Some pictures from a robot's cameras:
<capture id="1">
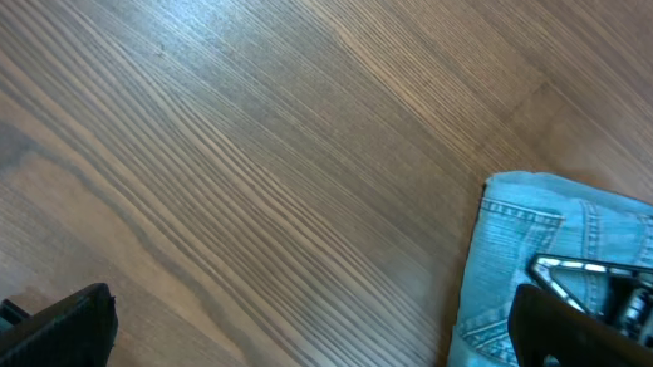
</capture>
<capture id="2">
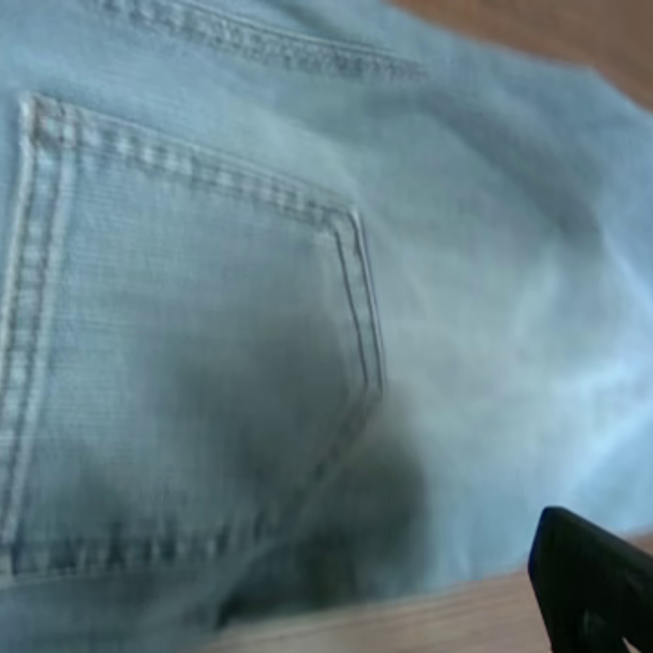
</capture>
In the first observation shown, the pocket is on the right.
